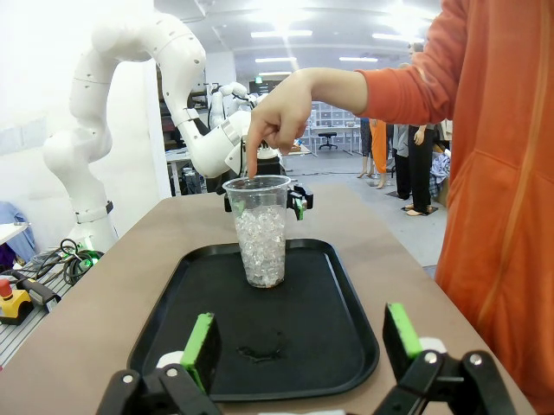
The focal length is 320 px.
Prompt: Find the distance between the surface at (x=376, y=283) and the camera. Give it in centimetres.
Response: 40.3 cm

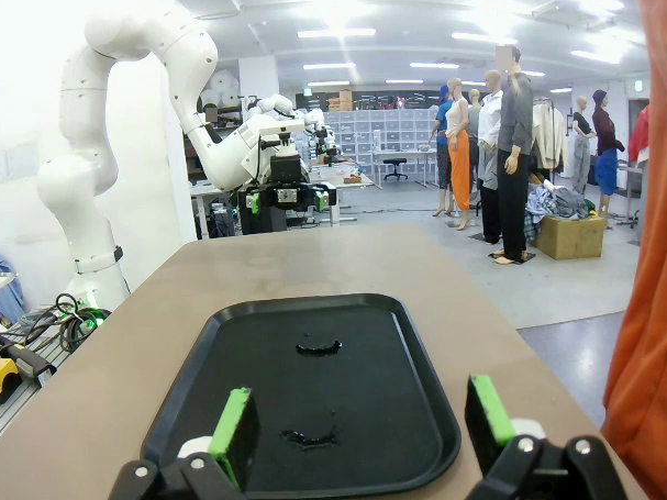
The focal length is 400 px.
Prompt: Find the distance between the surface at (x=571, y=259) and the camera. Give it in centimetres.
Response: 314.8 cm

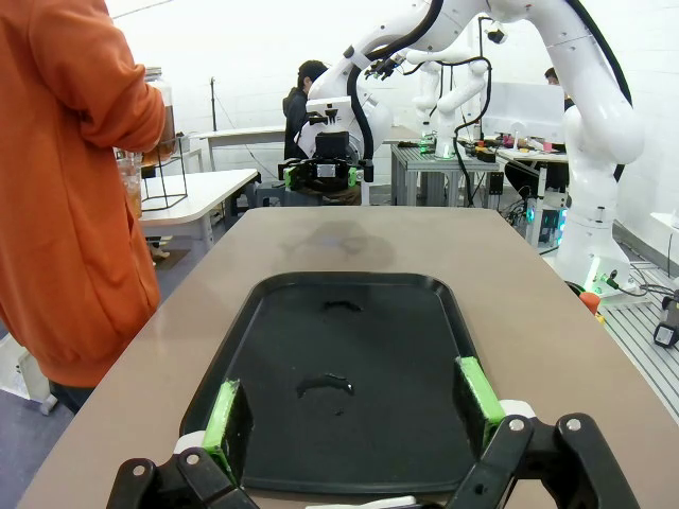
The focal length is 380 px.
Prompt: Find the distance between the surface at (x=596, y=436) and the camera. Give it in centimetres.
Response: 8.7 cm

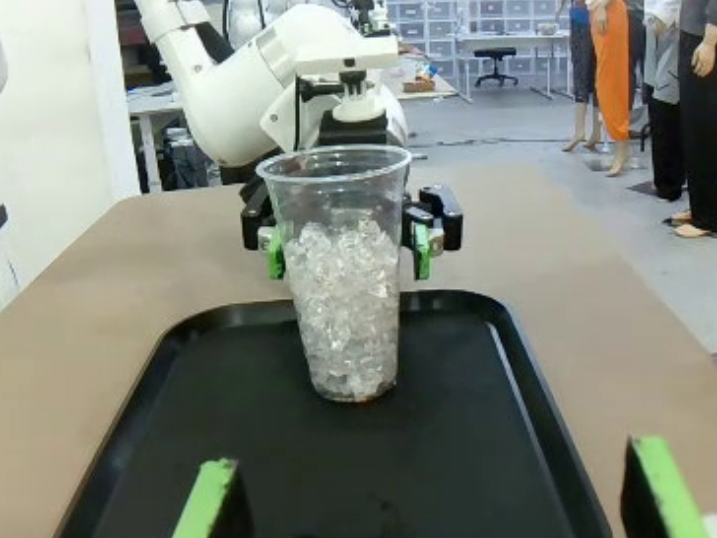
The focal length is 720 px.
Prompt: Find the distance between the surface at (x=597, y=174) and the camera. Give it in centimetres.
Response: 418.9 cm

